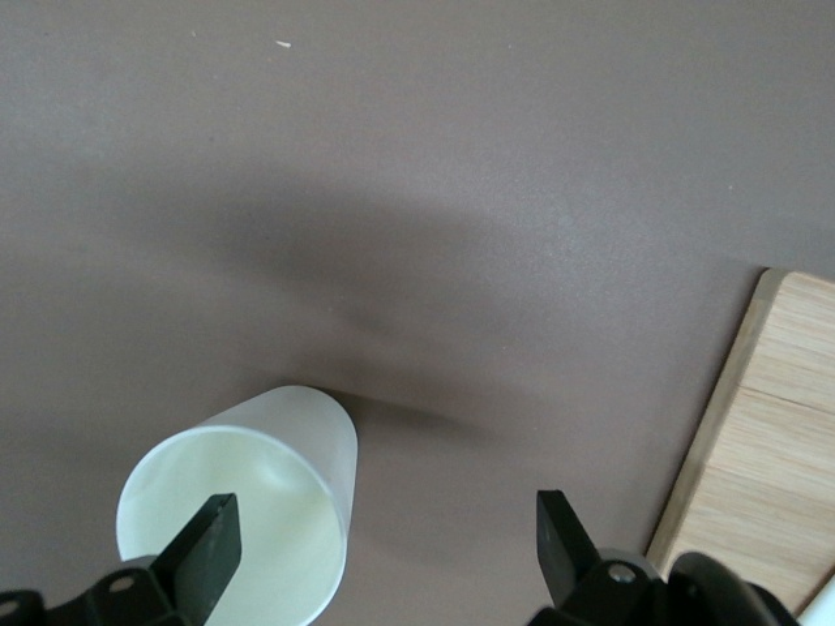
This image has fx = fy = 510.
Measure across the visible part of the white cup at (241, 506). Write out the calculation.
Real size ≈ 7.5 cm
Opposite edges: (119, 506), (351, 506)
Size in pixels = 351 − 119 = 232 px
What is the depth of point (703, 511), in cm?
22.0
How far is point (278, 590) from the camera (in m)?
0.178
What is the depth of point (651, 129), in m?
0.212
